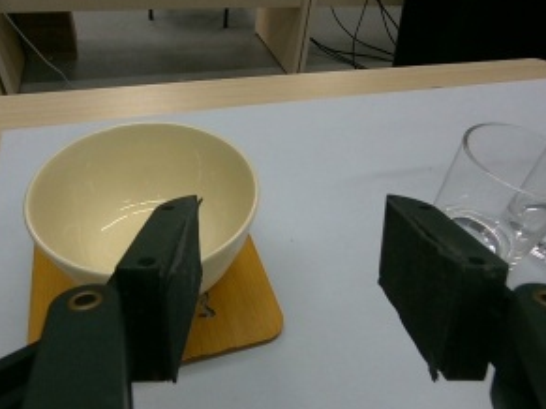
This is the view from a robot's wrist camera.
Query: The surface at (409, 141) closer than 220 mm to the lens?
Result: No.
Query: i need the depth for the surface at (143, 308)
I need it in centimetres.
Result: 7.1 cm.
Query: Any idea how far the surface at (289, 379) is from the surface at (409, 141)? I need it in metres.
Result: 0.268 m.
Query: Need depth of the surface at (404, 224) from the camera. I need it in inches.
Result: 3.6 in.
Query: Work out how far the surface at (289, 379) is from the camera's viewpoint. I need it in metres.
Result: 0.222 m.
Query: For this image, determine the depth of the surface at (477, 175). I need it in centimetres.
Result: 23.9 cm.
